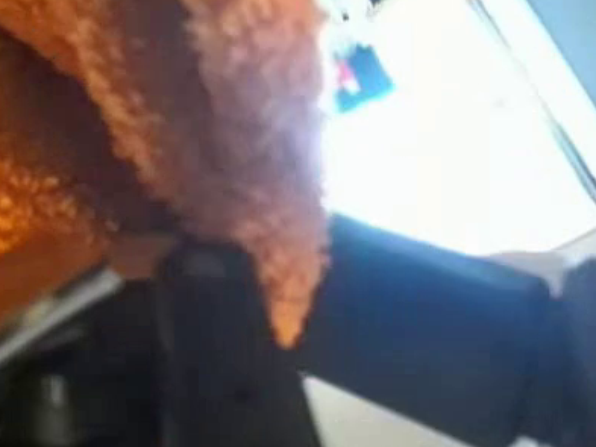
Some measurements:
* **viewer distance to the spot at (510, 421) (cm):** 13.8
* **the spot at (360, 343) observed depth (cm):** 14.1
* **camera-to-spot at (445, 418) distance (cm):** 14.0
* **viewer distance to the spot at (495, 32) (cm):** 547.3
* **the spot at (469, 162) camera range (cm):** 545.2
